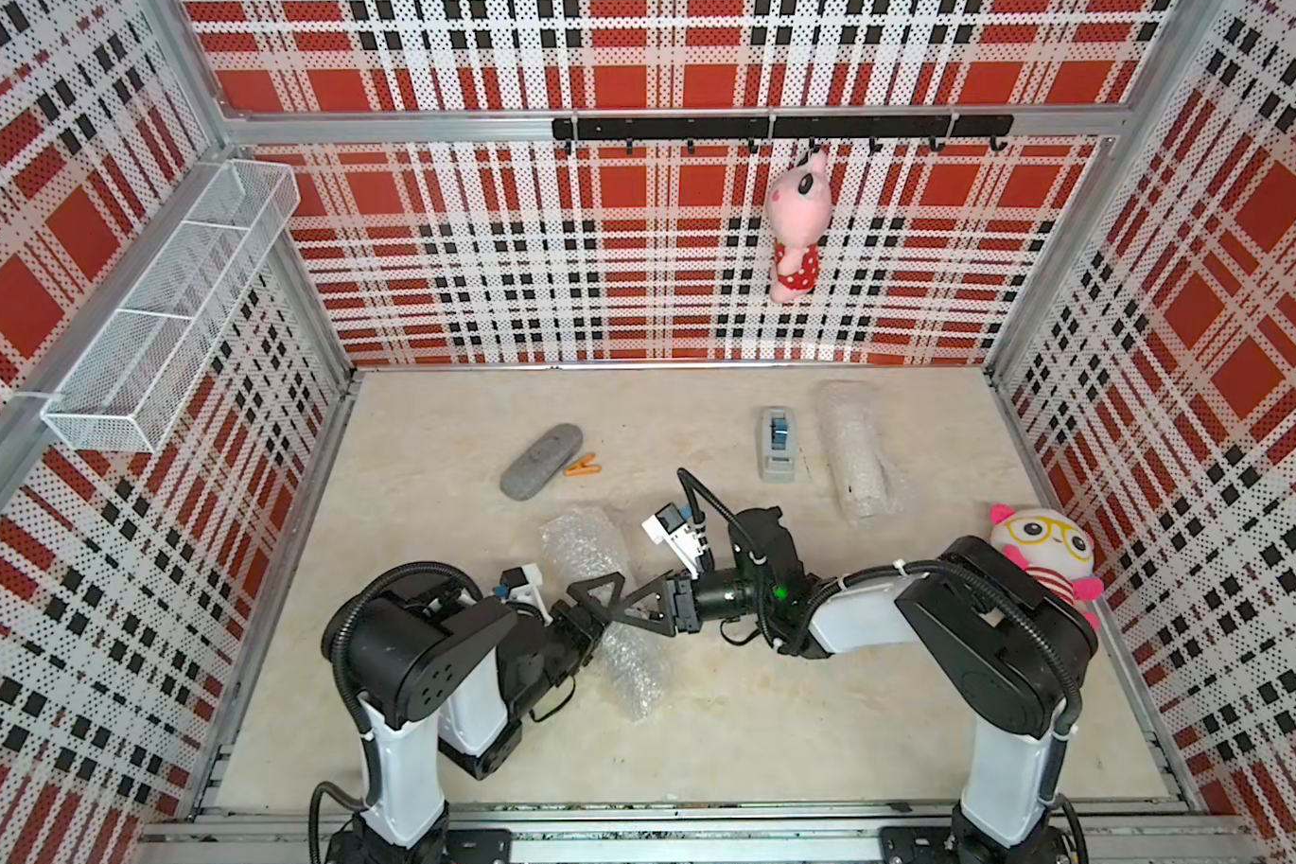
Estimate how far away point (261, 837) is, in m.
0.78
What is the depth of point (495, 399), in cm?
122.4
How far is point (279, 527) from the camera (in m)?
1.08
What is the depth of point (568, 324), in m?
1.23
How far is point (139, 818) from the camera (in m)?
0.77
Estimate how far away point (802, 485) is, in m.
1.08
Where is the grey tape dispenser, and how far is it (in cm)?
(778, 427), 108.1 cm
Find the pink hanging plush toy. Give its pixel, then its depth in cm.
(796, 211), 92.4 cm
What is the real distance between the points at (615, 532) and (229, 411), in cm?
55.6
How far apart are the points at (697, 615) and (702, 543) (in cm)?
8.4
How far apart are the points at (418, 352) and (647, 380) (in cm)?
42.2
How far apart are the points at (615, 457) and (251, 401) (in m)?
0.54
